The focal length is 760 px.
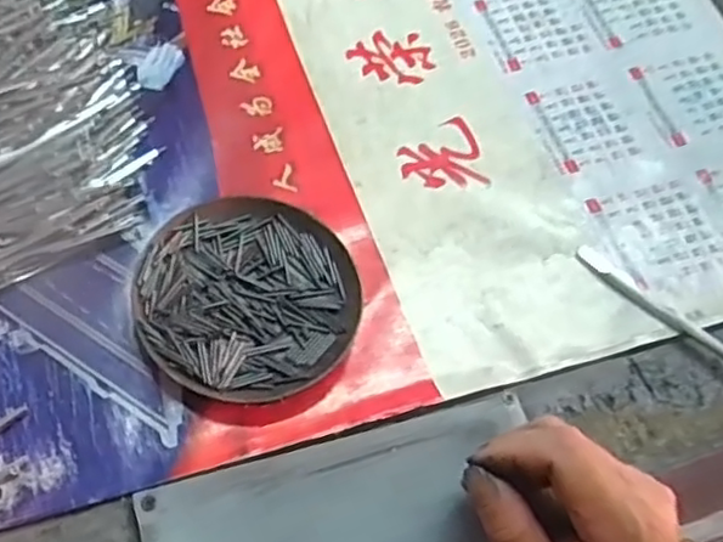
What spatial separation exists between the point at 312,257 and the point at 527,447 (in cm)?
15.9

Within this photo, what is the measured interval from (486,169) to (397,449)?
183mm

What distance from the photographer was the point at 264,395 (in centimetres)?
37.3

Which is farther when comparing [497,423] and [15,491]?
[497,423]

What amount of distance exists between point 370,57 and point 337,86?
3.4cm

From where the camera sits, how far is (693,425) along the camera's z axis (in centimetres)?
41.5

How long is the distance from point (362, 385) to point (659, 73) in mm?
301

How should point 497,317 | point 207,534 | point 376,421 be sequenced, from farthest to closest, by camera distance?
1. point 497,317
2. point 376,421
3. point 207,534

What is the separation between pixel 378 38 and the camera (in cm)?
51.5

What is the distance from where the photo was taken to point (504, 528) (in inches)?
12.53

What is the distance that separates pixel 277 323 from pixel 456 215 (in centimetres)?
12.8

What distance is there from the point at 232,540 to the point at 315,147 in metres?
0.235

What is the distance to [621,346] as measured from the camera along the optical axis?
41.9cm

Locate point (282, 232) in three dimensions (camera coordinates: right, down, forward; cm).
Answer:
(-4.5, -2.1, 42.4)

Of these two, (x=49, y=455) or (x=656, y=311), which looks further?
(x=656, y=311)

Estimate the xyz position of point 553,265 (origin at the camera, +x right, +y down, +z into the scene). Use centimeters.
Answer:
(10.4, -0.2, 44.9)

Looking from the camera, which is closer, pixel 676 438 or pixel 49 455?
pixel 49 455

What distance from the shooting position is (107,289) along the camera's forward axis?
40.2 cm

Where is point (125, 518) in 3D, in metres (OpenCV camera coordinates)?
(-0.113, 0.119, 0.349)

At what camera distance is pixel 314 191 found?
45.0 centimetres

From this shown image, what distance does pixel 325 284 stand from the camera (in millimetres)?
411

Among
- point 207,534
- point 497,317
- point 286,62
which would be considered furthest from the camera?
point 286,62

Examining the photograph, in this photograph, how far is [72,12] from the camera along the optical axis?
0.463 m
